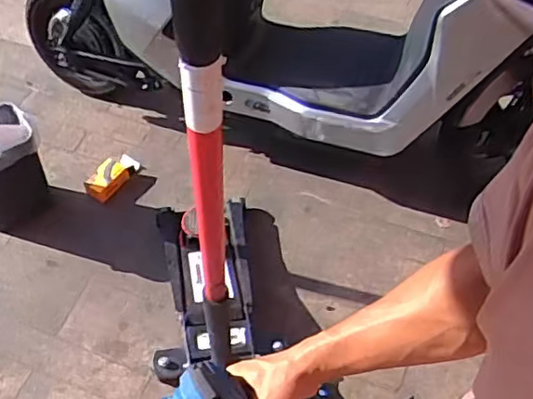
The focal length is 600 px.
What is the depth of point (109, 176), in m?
1.780
